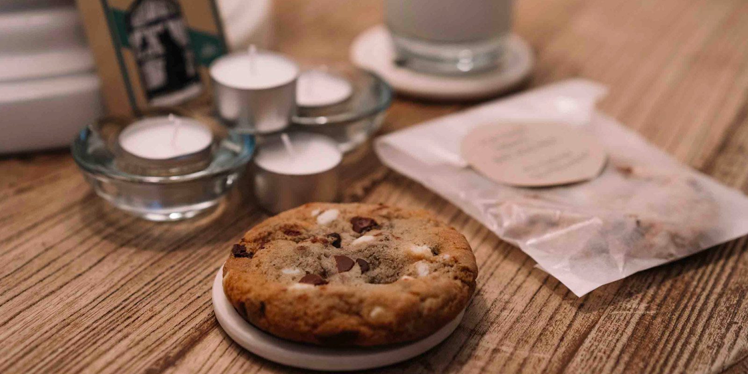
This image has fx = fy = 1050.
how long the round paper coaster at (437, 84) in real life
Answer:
~8.9 cm.
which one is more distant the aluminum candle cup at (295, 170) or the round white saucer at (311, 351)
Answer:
The aluminum candle cup.
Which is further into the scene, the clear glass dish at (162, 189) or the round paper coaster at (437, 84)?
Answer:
The round paper coaster.
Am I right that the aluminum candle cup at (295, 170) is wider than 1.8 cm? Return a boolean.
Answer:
True
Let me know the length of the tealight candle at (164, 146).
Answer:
~3.9 cm.
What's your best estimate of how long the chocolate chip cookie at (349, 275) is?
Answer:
~8.7 cm.
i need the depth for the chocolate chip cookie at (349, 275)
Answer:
~35.9 cm.
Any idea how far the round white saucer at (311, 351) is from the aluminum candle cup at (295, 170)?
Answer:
~9.8 cm.
